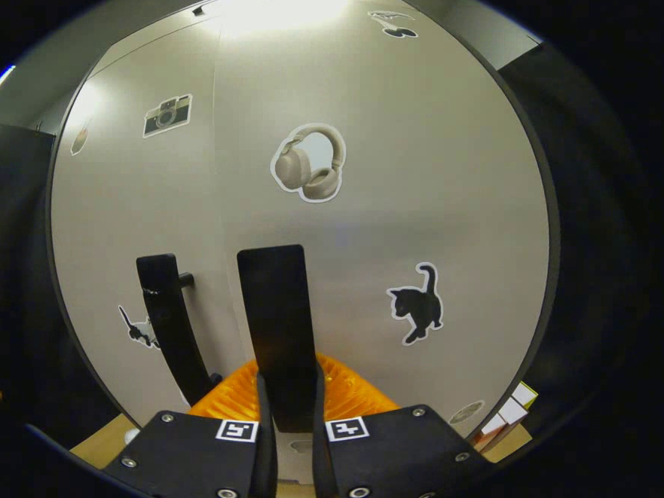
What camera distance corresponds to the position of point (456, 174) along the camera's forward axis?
149mm

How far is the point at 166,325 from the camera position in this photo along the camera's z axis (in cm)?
11.5

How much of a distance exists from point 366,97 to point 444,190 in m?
0.09

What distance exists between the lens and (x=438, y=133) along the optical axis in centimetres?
14.5

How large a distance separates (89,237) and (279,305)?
0.656 feet

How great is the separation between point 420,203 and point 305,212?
7.5 centimetres

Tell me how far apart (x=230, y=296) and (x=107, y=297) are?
0.438ft

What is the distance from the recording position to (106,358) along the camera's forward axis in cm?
15.1

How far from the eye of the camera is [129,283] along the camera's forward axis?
0.14 meters

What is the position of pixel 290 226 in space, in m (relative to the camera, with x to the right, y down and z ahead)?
(-0.026, -0.016, 0.149)

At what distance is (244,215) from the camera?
14.8 centimetres

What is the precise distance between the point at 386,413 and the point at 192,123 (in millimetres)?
229

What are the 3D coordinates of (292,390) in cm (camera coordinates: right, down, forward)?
(-1.8, 9.0, 11.2)

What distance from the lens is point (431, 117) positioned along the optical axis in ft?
0.47

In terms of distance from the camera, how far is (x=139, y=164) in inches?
5.36

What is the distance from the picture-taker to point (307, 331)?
0.370 feet

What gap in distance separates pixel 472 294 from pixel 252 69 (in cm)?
26.2

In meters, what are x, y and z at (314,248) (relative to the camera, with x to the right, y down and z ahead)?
(-0.011, -0.001, 0.151)
